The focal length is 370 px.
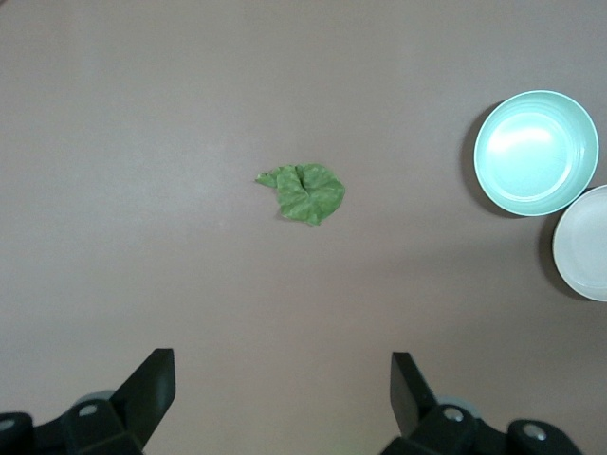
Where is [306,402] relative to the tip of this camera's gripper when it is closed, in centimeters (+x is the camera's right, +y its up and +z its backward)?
(1.1, -24.8, -50.1)

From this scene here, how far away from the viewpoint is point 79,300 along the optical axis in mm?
648

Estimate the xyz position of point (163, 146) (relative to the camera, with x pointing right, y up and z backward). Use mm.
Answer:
(-240, 143, -615)

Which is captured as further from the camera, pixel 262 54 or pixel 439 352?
pixel 439 352

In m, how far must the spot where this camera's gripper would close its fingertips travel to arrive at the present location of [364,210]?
0.482

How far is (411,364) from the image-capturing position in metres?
0.137

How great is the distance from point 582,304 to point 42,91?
3.252 ft

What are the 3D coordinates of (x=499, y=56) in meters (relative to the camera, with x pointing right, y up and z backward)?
(0.313, 0.285, -0.591)

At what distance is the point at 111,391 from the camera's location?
667 mm

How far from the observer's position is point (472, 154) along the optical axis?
0.611m

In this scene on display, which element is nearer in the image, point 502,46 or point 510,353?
point 502,46

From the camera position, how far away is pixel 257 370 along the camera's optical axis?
65.9 centimetres

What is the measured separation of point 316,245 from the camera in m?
0.632

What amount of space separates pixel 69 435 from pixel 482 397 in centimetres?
72.1

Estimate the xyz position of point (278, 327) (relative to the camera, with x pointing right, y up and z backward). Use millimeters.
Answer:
(-50, -169, -649)

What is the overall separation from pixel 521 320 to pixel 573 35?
47.8 centimetres

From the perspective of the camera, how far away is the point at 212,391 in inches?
26.20

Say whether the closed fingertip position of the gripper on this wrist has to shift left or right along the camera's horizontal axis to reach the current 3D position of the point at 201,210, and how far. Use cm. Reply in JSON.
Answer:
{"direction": "left", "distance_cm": 16.9}

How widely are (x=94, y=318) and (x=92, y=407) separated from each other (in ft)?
2.090

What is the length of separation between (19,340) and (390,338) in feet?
2.186

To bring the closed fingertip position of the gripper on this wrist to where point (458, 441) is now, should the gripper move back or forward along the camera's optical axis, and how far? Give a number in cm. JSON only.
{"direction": "back", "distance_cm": 6.9}

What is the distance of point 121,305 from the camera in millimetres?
648

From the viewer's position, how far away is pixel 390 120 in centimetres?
60.6

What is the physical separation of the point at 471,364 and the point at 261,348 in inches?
14.84
